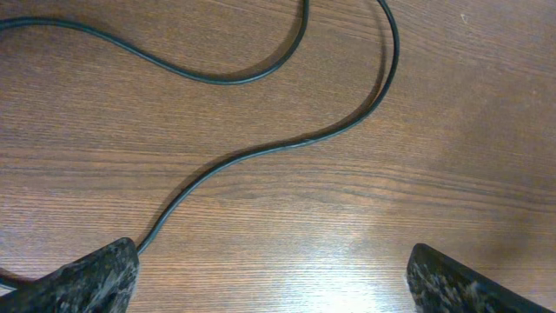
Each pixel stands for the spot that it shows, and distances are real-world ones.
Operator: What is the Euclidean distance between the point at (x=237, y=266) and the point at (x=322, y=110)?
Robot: Straight line: 16.4 cm.
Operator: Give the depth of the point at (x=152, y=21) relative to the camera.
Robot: Its depth is about 23.4 cm.
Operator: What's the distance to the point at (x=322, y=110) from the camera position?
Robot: Somewhere near 27.6 cm.
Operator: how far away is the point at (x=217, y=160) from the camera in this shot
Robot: 24.5 cm or so.
